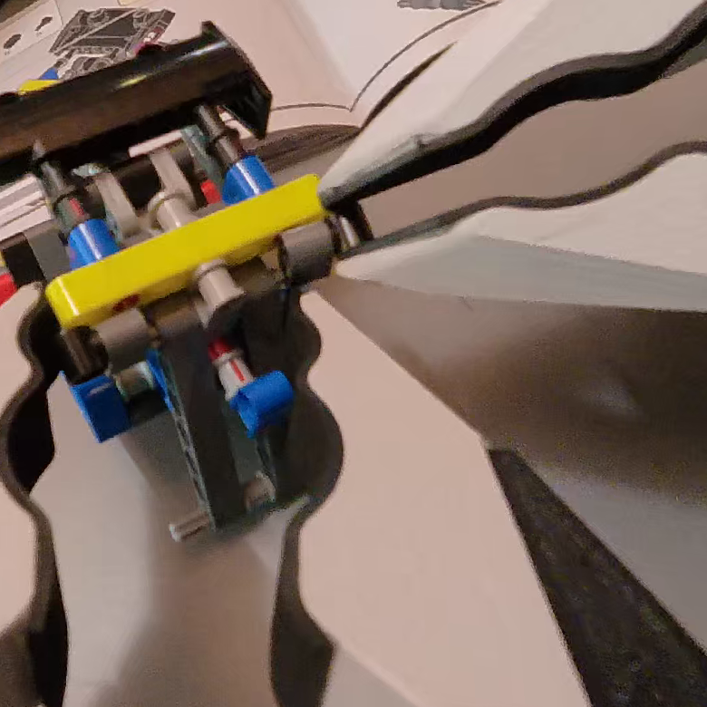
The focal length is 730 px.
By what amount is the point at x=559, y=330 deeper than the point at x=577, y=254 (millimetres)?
74 millimetres.
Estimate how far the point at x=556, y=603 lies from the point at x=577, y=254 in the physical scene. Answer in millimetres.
52 millimetres.
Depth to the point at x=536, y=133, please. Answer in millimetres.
217 millimetres.
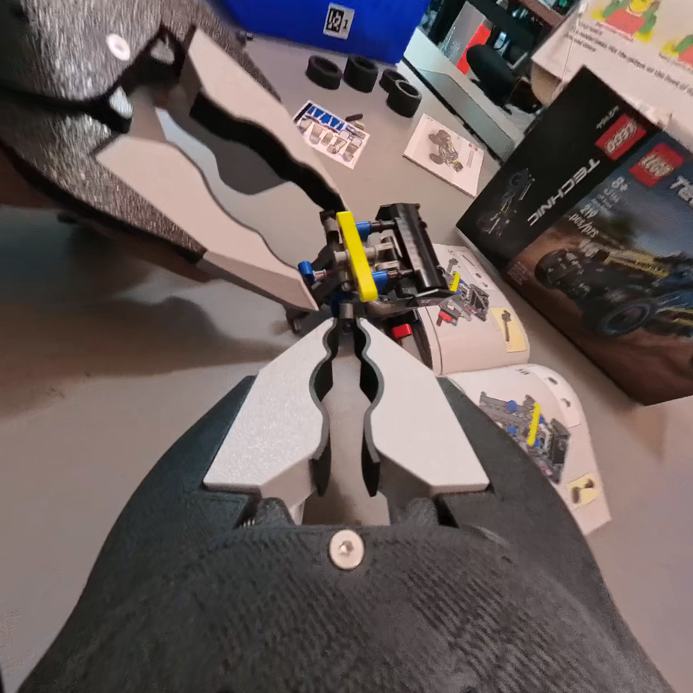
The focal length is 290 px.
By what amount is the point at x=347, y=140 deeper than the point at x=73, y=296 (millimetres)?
168 millimetres.
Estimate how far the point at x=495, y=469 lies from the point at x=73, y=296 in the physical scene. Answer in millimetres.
208 millimetres.
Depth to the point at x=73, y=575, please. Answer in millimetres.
111 millimetres.
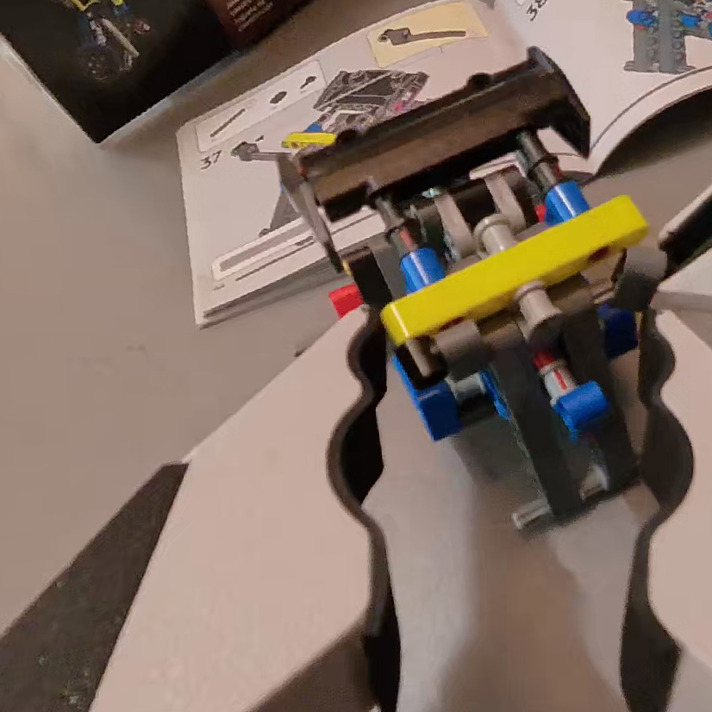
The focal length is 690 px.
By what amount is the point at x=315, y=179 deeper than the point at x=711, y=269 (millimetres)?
36 millimetres.
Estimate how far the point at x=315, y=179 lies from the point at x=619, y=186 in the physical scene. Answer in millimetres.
113 millimetres.
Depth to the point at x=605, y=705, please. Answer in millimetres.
137 millimetres.
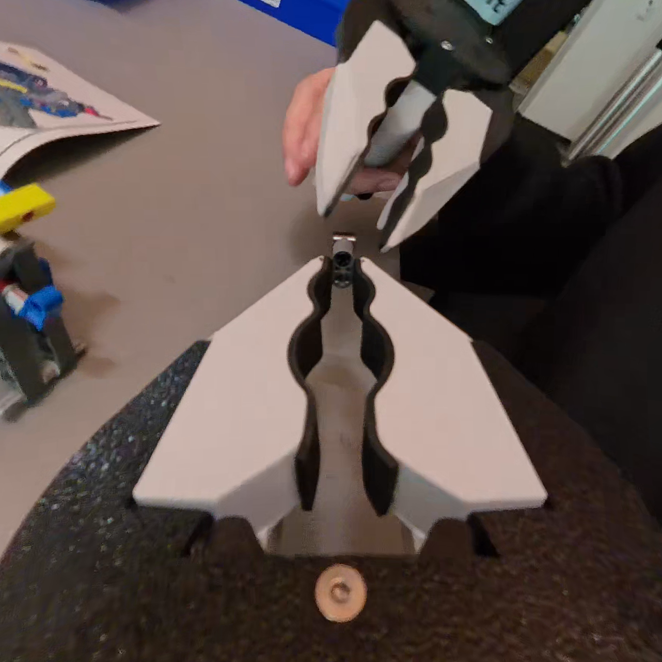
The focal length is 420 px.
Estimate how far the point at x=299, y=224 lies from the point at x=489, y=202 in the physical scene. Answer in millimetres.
140 millimetres.
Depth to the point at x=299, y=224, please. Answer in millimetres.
287 millimetres.
